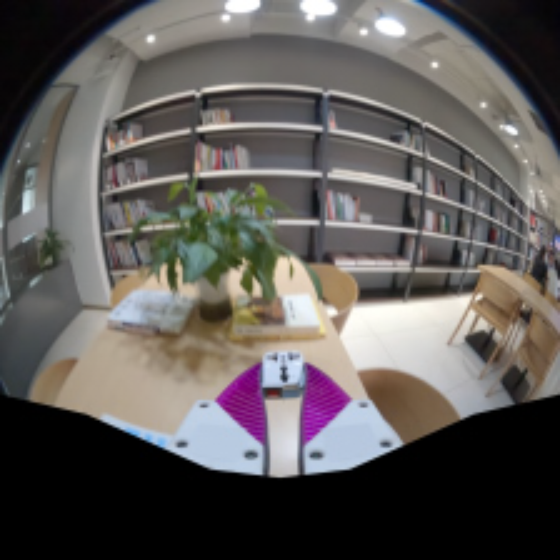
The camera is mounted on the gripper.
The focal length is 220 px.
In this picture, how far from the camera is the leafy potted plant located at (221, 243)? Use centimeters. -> 34.1 centimeters.
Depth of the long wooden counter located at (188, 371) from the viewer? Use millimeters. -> 391 millimeters.
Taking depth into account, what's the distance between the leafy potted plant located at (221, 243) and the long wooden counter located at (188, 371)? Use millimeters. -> 266 millimeters.
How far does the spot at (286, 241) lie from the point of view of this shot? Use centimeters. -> 213.3 centimeters.
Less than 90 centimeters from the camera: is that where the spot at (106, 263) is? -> No.
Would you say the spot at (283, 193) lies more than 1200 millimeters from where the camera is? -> Yes.
